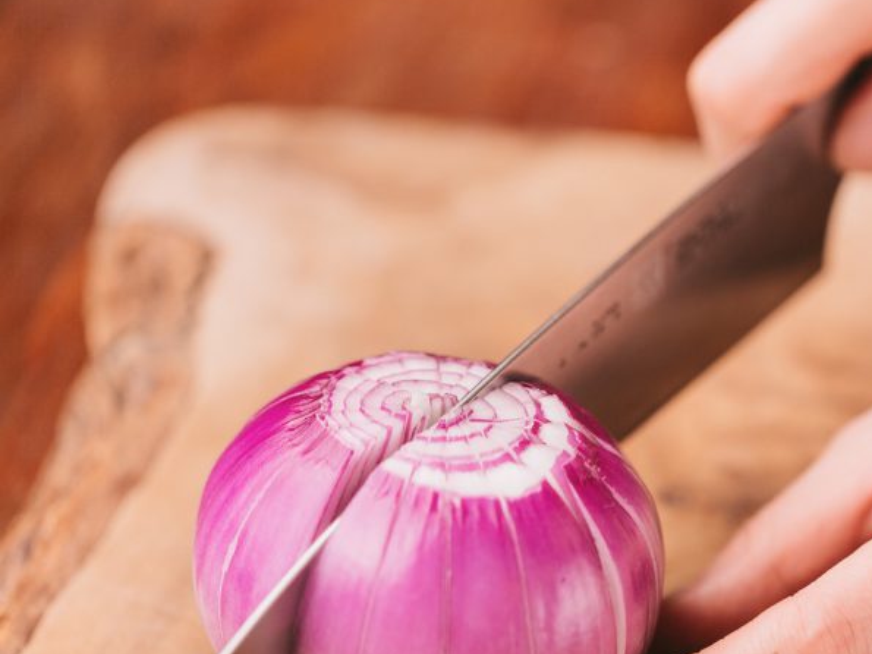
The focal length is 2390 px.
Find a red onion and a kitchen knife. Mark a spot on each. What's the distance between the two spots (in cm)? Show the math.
Red onion: pixel (437, 560), depth: about 38.7 cm
Kitchen knife: pixel (623, 342), depth: about 46.2 cm
Offset across the image: about 4.6 cm
Depth offset = 46.2 - 38.7 = 7.5 cm
Distance = sqrt(offset across the image^2 + depth offset^2) = sqrt(4.6^2 + 7.5^2) = 8.8 cm
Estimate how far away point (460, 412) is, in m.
0.411
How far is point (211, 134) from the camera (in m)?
0.585
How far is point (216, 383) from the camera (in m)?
0.505
